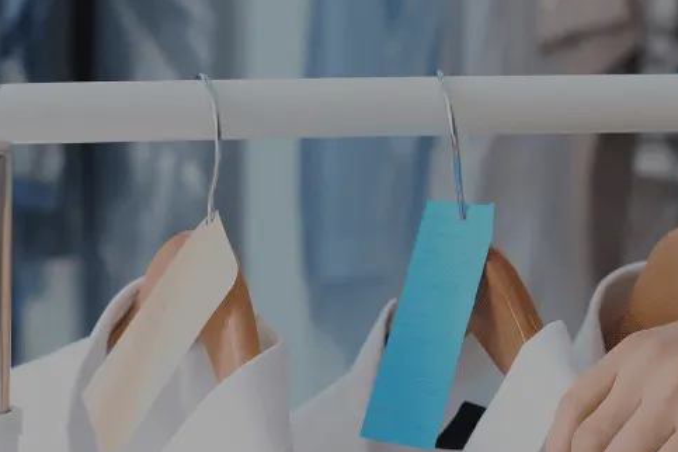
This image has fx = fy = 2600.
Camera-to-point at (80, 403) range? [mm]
1109 mm.
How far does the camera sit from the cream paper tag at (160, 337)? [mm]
1120 mm.
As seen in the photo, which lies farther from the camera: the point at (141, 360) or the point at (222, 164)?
The point at (222, 164).
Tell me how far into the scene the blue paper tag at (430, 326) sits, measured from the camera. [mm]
1108 mm.
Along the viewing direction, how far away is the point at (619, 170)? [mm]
1905 mm.
